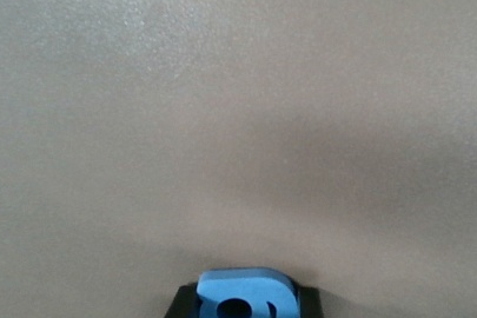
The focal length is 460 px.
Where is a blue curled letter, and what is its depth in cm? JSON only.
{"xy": [243, 299], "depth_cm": 15.7}
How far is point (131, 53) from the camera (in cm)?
14.8
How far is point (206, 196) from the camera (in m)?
0.154
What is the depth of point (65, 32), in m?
0.149
